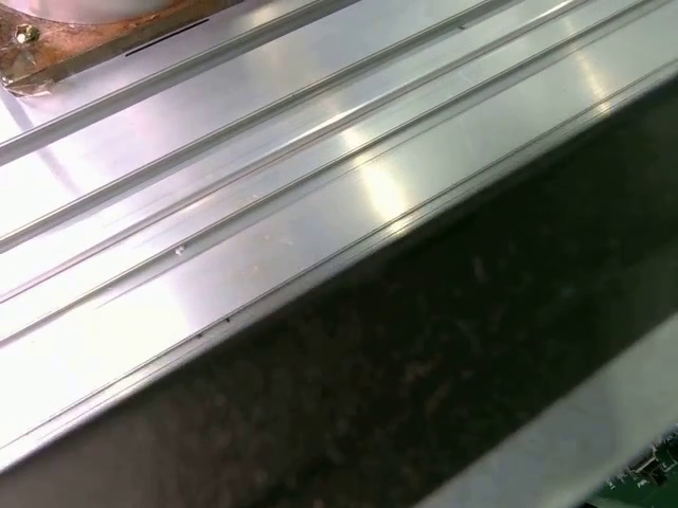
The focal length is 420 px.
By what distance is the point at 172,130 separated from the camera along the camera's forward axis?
0.199 m

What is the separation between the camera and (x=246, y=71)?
0.680 feet

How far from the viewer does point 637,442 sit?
0.569ft

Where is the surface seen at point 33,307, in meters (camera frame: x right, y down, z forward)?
(-0.136, 0.022, 0.185)

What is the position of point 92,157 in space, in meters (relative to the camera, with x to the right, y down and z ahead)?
(-0.115, -0.048, 0.193)

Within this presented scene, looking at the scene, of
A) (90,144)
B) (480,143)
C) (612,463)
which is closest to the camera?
(612,463)

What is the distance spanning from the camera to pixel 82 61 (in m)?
0.194

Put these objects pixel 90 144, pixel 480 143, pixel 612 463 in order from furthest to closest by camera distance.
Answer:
pixel 480 143 > pixel 90 144 > pixel 612 463

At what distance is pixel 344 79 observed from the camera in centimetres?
21.4

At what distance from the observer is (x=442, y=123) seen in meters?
0.219

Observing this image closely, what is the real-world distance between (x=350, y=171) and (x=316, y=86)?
4.7 cm

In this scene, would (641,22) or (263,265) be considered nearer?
(263,265)

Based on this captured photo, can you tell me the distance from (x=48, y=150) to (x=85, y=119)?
0.073 ft

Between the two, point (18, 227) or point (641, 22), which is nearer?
point (18, 227)

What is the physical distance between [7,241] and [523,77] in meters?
0.267

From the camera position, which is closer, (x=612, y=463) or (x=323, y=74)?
(x=612, y=463)

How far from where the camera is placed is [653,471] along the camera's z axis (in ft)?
0.571

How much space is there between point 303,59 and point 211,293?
0.125 meters

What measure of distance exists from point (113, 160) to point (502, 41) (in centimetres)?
21.0

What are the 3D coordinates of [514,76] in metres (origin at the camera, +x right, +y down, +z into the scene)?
(0.094, -0.099, 0.224)

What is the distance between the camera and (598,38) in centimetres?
23.1

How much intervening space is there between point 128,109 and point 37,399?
13.6cm

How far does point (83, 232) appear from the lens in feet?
0.624
